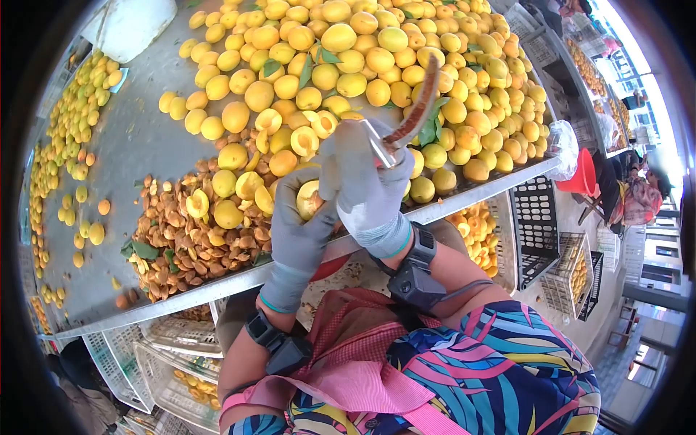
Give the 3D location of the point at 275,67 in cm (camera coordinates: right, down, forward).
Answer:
(-13.4, -25.8, 28.0)

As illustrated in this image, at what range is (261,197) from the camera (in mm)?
291

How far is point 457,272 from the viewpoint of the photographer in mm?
252

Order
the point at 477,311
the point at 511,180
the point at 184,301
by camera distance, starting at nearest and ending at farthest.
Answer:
the point at 477,311
the point at 184,301
the point at 511,180

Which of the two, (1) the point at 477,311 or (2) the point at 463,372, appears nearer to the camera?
(2) the point at 463,372

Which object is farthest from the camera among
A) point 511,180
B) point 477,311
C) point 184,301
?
point 511,180

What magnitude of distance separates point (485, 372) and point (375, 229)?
180mm

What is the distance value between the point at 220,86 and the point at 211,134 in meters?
0.088

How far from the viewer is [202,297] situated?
0.882 feet

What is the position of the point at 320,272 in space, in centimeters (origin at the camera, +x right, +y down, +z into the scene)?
(-8.4, 10.8, 49.3)

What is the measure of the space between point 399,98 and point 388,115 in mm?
42

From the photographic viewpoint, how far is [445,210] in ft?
1.101

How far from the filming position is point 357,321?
39.4cm

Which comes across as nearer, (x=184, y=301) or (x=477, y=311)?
(x=477, y=311)

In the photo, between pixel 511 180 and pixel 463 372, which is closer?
pixel 463 372

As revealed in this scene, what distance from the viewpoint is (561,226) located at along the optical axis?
3.595ft

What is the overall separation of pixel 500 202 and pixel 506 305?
521 mm

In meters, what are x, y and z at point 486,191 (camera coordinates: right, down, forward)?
(0.233, -0.060, 0.352)

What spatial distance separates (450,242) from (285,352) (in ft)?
0.918

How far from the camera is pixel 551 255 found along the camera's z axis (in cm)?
69.6

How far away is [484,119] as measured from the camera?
323 mm

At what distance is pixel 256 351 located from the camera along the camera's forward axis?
223 mm

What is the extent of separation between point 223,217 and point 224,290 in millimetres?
106
